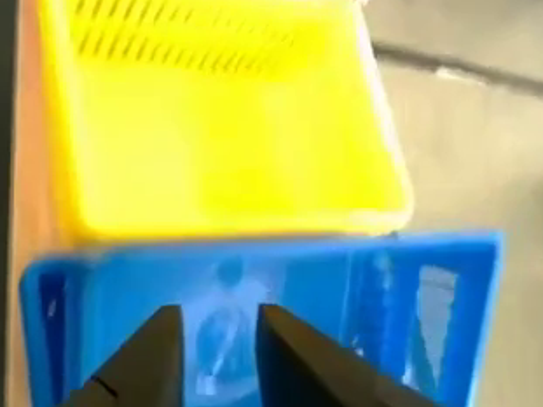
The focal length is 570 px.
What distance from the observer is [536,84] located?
8.677ft

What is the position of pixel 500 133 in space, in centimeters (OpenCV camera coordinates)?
(88.2, -26.9, 241.8)

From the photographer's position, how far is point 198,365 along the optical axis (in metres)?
0.23

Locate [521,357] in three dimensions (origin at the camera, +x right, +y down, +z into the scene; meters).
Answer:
(0.831, 0.523, 2.037)

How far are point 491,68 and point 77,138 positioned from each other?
8.025 feet

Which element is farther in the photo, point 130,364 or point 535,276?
point 535,276

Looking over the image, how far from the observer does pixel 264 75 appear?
1.035ft

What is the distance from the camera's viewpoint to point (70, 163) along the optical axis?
0.19 meters

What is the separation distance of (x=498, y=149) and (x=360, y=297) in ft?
7.50

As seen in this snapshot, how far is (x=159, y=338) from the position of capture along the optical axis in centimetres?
8.6

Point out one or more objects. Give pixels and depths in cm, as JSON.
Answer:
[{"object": "blue basket", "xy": [409, 304], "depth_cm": 24.5}]

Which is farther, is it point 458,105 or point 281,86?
point 458,105

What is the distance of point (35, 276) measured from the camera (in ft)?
0.55

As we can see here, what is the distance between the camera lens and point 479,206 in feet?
7.20

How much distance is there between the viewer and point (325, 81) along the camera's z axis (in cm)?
29.4

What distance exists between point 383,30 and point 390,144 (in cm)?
192.6

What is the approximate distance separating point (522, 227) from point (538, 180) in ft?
0.91

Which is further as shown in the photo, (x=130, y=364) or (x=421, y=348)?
(x=421, y=348)
